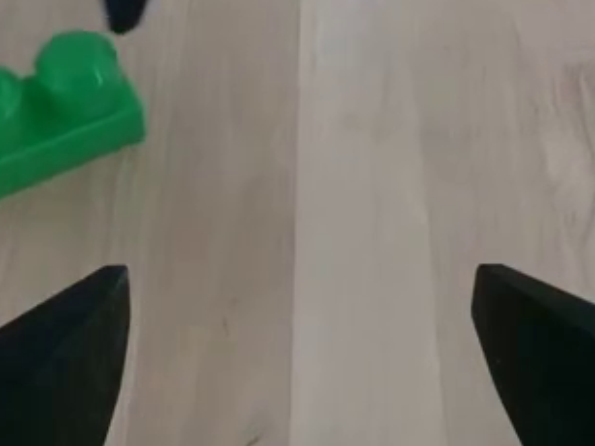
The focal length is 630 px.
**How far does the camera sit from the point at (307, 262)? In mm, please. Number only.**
210

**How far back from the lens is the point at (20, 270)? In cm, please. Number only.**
19.5

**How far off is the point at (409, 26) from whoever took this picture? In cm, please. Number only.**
26.3

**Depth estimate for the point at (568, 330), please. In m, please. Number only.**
0.083

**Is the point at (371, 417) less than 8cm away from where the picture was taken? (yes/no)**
no

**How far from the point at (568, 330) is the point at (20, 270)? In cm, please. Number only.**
16.6

